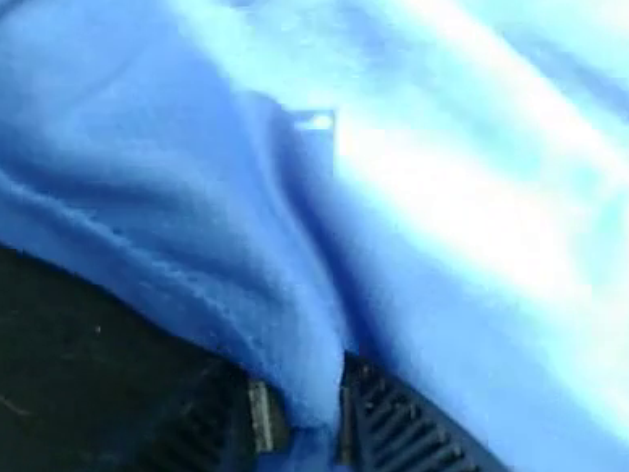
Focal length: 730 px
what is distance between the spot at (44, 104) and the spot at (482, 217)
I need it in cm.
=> 7 cm.
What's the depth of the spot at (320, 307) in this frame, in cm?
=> 13 cm.
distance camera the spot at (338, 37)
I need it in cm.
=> 12 cm.
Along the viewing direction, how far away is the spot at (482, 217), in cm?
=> 13 cm.
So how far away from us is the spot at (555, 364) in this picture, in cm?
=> 13 cm.
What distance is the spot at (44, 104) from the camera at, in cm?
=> 12 cm.
